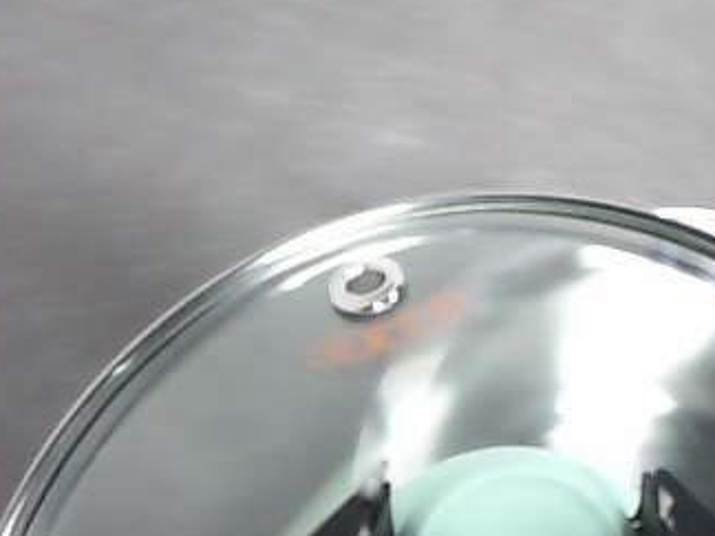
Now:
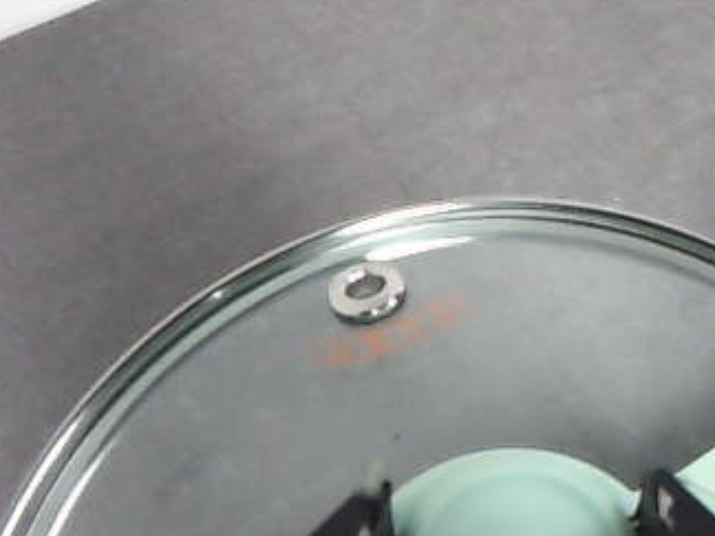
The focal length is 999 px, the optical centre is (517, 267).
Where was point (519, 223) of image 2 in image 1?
moved
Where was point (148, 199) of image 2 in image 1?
out of view
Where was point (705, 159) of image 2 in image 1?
[257, 192]
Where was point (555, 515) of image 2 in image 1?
moved
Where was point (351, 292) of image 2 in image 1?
moved
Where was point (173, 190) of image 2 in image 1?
out of view
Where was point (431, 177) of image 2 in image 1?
out of view
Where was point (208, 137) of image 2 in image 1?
out of view
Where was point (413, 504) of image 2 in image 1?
moved
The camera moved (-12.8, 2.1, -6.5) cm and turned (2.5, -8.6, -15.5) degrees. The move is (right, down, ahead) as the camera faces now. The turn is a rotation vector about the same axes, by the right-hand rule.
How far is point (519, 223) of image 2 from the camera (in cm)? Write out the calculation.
In image 1: it moved, so can't triangulate
Estimated depth ~ 18.4 cm
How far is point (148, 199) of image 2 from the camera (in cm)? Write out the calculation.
In image 1: out of view, so can't triangulate
Estimated depth ~ 46.0 cm
